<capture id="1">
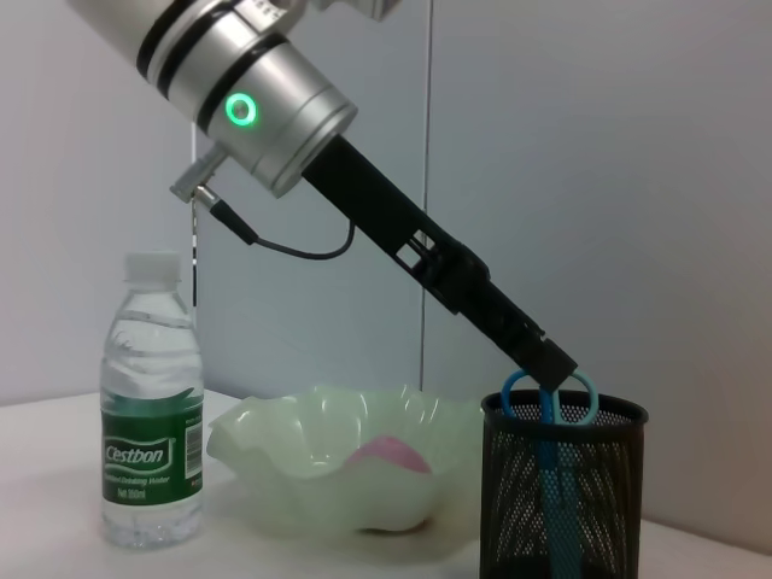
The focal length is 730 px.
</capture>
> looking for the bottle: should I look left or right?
left
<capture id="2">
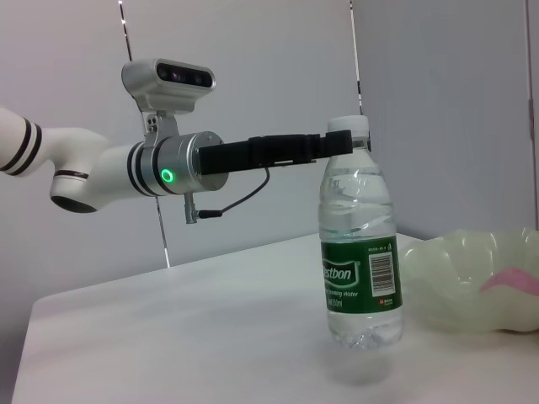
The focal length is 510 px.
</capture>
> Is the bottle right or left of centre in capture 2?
right
